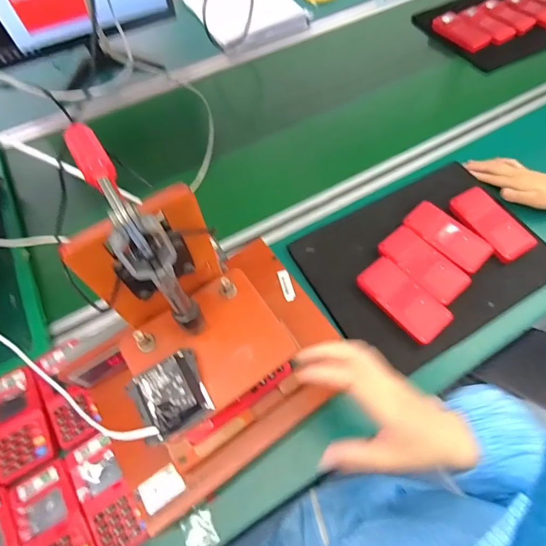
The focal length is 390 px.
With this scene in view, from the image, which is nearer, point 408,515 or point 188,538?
point 408,515

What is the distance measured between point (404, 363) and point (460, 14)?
2.615 ft

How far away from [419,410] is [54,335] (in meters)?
0.481

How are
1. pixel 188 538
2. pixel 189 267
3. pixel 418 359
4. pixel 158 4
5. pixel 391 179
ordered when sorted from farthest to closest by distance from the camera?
1. pixel 158 4
2. pixel 391 179
3. pixel 418 359
4. pixel 188 538
5. pixel 189 267

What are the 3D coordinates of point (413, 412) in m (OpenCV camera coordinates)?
(0.118, 0.116, 0.330)

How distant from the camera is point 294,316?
48.0 cm

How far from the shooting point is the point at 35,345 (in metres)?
0.525

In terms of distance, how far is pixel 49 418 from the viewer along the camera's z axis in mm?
487

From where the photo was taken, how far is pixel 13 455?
474 mm

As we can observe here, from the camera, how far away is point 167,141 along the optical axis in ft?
1.931

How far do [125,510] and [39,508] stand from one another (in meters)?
0.091

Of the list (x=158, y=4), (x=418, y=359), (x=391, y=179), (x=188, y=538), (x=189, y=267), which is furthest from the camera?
(x=158, y=4)

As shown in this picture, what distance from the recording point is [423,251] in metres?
0.557

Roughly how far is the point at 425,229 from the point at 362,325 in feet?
0.582

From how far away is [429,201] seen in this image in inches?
23.29

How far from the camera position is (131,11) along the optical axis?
68.6cm

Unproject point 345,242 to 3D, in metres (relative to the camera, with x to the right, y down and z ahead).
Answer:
(0.113, -0.049, 0.592)

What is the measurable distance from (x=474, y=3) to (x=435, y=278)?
0.717 metres

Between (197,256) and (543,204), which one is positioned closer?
(197,256)

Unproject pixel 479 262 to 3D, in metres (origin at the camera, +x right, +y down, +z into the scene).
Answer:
(0.295, -0.016, 0.543)

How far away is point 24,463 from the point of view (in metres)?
0.470

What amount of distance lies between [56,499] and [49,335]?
0.662 ft
